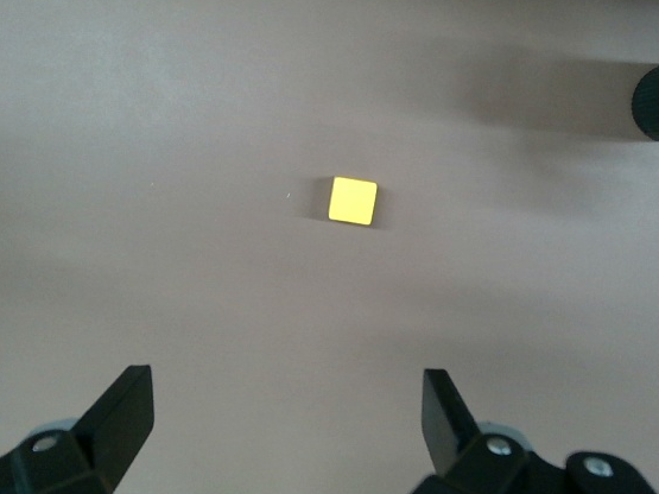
Operator check: the yellow block seen at [352, 200] left or right of TCP?
right

With 20 inches more along my pointing direction, would I still be short of the yellow block seen at [352, 200]?
no

